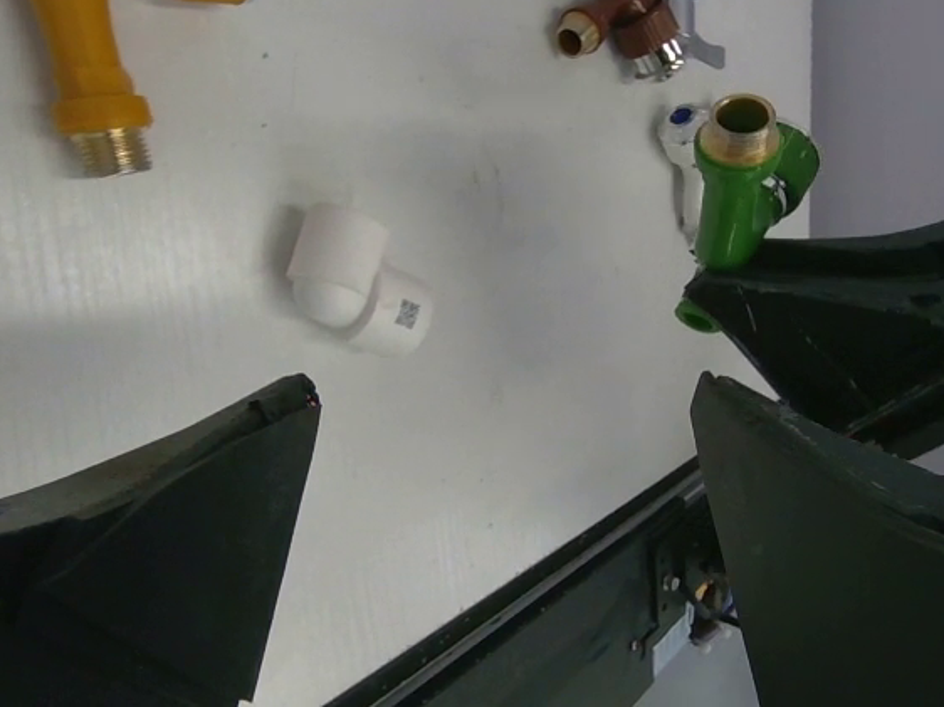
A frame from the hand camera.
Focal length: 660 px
> If I exchange the positions of the white elbow fitting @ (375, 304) and the brass-lined inlet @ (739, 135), which way does the white elbow fitting travel in this photo, left or right?
right
> Is a small cleared corner of the counter enough for the white elbow fitting if it's enough for the brass-lined inlet?
no
> To line the white elbow fitting up horizontally with the brass-lined inlet in the image, which way should it slide, right or left?
right
> Suppose the length of the brass-lined inlet minus the length of the white elbow fitting came out below zero. Must something have gone wrong?
no
